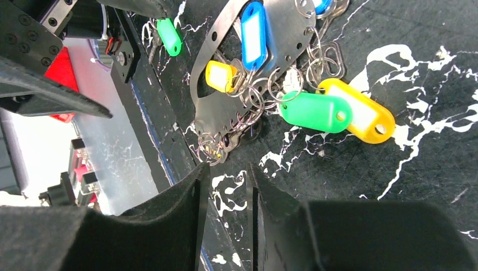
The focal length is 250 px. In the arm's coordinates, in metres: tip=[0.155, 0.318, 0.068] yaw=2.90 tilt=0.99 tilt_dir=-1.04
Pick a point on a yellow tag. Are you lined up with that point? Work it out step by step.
Yellow tag: at (221, 71)
Where the gripper would land if it went straight down: (279, 150)
Gap right in the picture ≈ -0.050 m
Gap up in the picture ≈ 0.058 m
Picture right, in the arm's axes = (cos(yaw), sin(yaw)) = (cos(2.90), sin(2.90)) = (-0.971, 0.239)
Picture up, in the arm's axes = (-sin(yaw), cos(yaw)) = (-0.239, -0.971)
Move = gap right × picture right + gap up × picture up = -0.050 × (-0.971, 0.239) + 0.058 × (-0.239, -0.971) = (0.035, -0.068) m
Goal = tip + move = (0.155, 0.318) + (0.035, -0.068) = (0.190, 0.250) m
Distance to move = √(0.035² + (-0.068)²) = 0.076 m
Lined up (within 0.02 m)? 0.076 ≥ 0.02, so no
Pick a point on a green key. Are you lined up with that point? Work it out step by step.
Green key: at (319, 112)
Where the gripper would land if it went straight down: (279, 150)
Gap right in the picture ≈ 0.035 m
Gap up in the picture ≈ 0.032 m
Picture right, in the arm's axes = (cos(yaw), sin(yaw)) = (cos(2.90), sin(2.90)) = (-0.971, 0.239)
Picture up, in the arm's axes = (-sin(yaw), cos(yaw)) = (-0.239, -0.971)
Move = gap right × picture right + gap up × picture up = 0.035 × (-0.971, 0.239) + 0.032 × (-0.239, -0.971) = (-0.042, -0.023) m
Goal = tip + move = (0.155, 0.318) + (-0.042, -0.023) = (0.113, 0.295) m
Distance to move = √((-0.042)² + (-0.023)²) = 0.048 m
Lined up (within 0.02 m)? 0.048 ≥ 0.02, so no
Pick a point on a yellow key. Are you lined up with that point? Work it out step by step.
Yellow key: at (372, 124)
Where the gripper would land if it went straight down: (279, 150)
Gap right in the picture ≈ 0.064 m
Gap up in the picture ≈ 0.028 m
Picture right, in the arm's axes = (cos(yaw), sin(yaw)) = (cos(2.90), sin(2.90)) = (-0.971, 0.239)
Picture up, in the arm's axes = (-sin(yaw), cos(yaw)) = (-0.239, -0.971)
Move = gap right × picture right + gap up × picture up = 0.064 × (-0.971, 0.239) + 0.028 × (-0.239, -0.971) = (-0.069, -0.012) m
Goal = tip + move = (0.155, 0.318) + (-0.069, -0.012) = (0.086, 0.306) m
Distance to move = √((-0.069)² + (-0.012)²) = 0.070 m
Lined up (within 0.02 m)? 0.070 ≥ 0.02, so no
